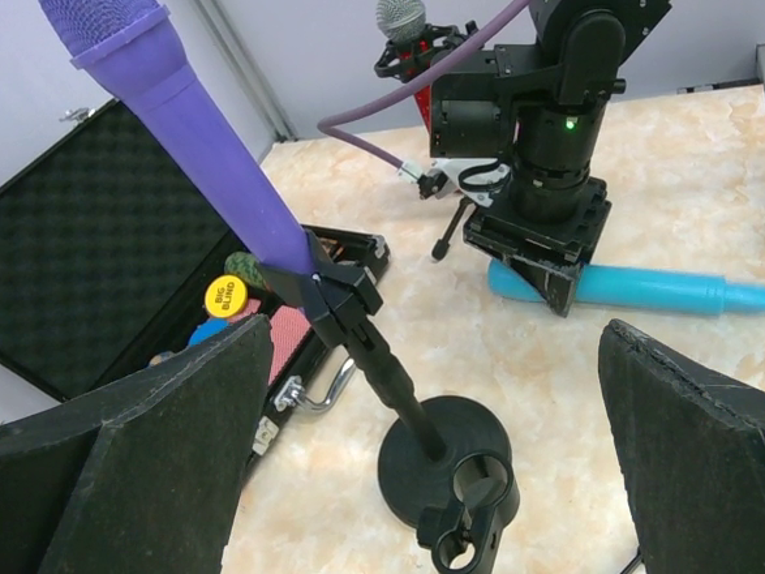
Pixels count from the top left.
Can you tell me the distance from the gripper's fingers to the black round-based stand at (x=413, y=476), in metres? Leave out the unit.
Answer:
0.326
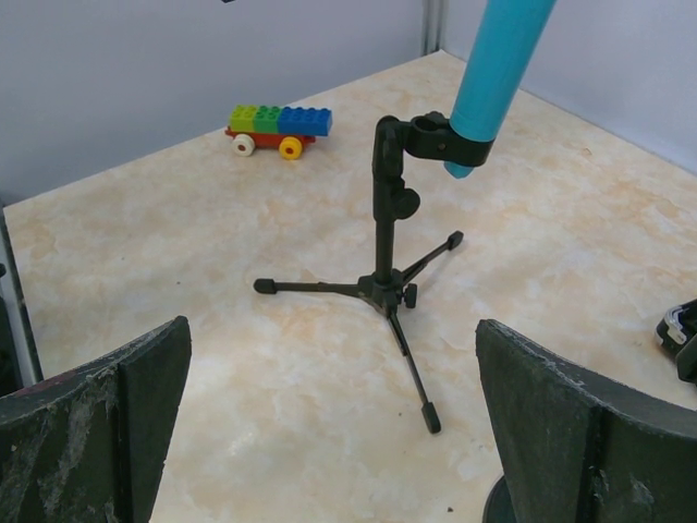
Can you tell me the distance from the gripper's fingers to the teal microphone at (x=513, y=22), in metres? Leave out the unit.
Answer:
0.195
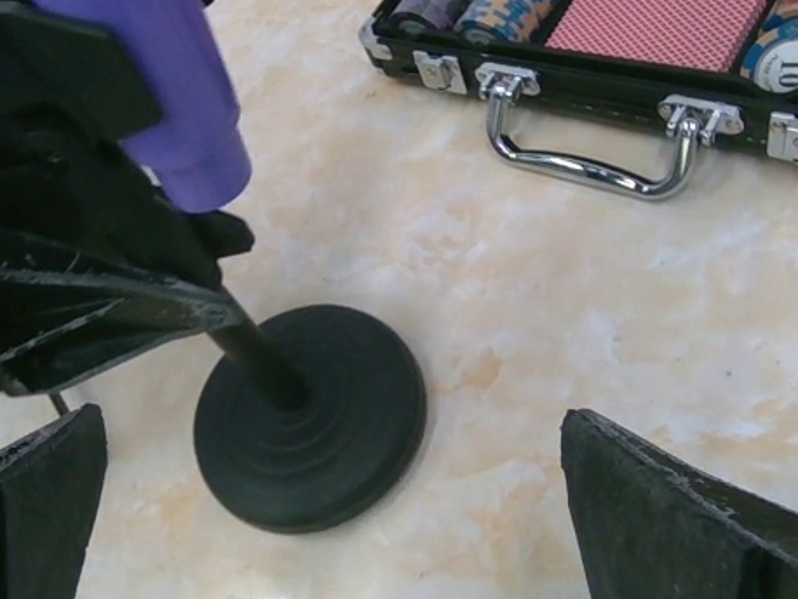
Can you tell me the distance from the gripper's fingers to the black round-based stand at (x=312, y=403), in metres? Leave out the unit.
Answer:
0.191
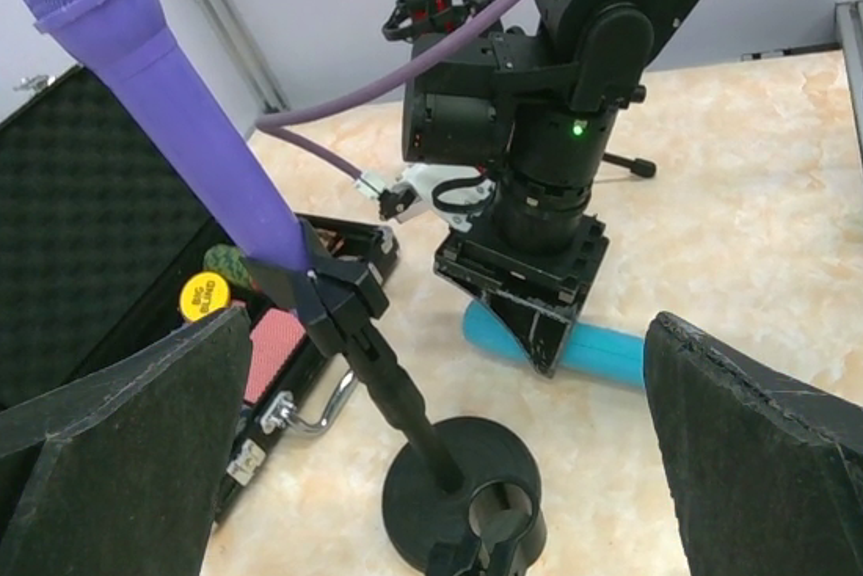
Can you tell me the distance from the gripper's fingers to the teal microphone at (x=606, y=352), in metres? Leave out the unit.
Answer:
0.343
